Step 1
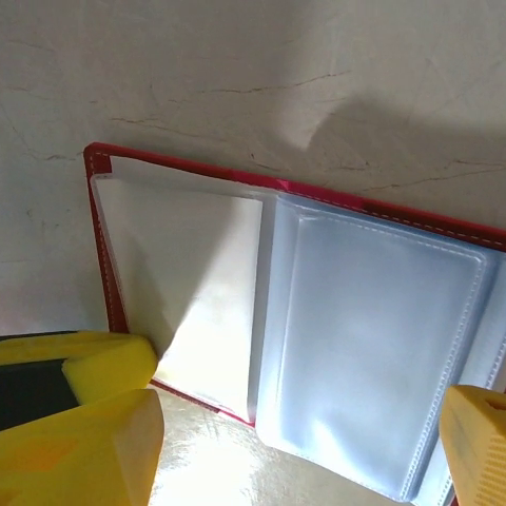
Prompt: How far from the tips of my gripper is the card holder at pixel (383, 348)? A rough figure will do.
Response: 4 cm

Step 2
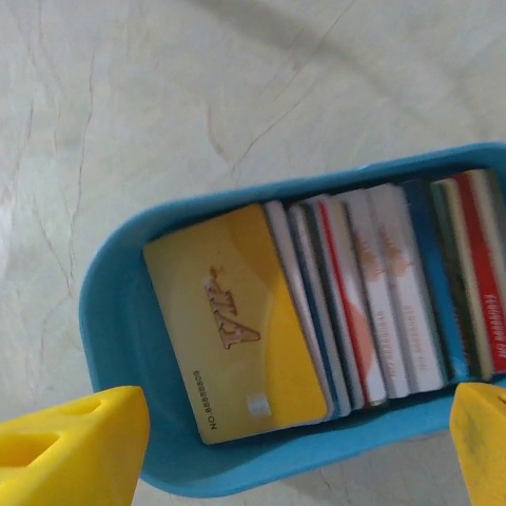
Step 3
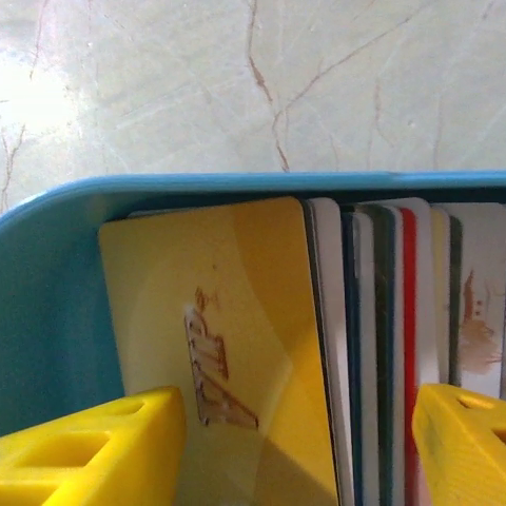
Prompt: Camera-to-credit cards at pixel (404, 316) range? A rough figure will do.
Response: 9 cm

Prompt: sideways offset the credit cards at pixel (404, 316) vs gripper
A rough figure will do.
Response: right: 2 cm

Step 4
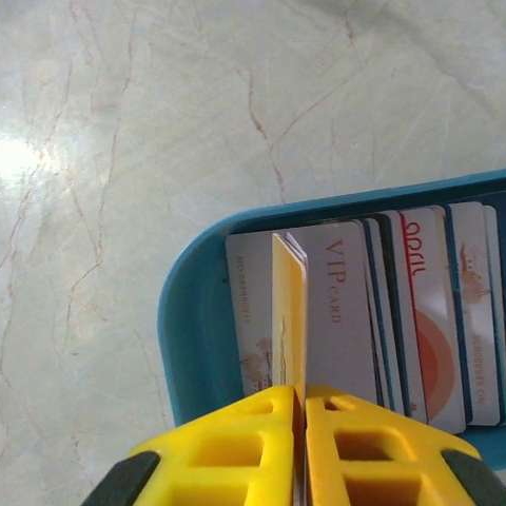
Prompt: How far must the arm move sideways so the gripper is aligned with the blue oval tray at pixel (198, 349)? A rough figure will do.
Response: left: 4 cm

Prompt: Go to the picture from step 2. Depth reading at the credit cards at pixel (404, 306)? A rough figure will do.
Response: 17 cm

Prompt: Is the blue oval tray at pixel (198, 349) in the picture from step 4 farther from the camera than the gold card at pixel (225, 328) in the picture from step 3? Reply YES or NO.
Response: YES

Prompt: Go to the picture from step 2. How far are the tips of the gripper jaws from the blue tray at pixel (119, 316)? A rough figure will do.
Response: 10 cm

